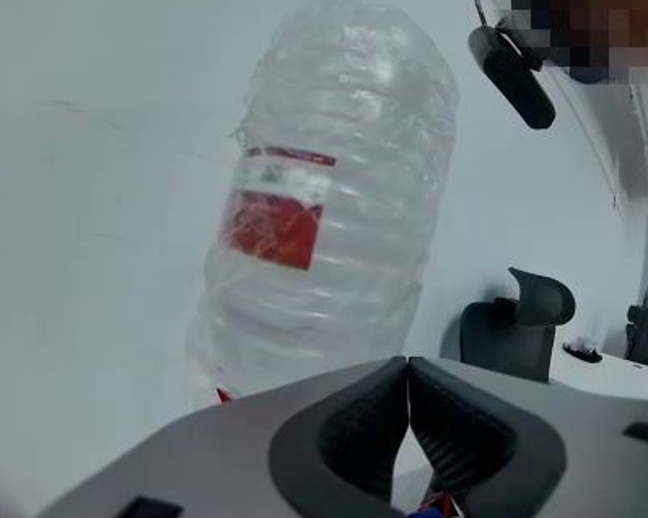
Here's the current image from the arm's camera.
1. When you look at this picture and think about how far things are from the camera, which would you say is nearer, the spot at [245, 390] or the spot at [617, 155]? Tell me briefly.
That's the spot at [245, 390].
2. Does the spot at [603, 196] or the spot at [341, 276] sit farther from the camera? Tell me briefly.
The spot at [603, 196], I'd say.
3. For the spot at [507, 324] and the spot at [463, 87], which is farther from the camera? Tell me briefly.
The farther one is the spot at [507, 324].
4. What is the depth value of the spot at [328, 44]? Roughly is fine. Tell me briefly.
Roughly 178 millimeters.
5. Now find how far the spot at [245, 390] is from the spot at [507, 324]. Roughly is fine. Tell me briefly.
It comes to 698 millimeters.
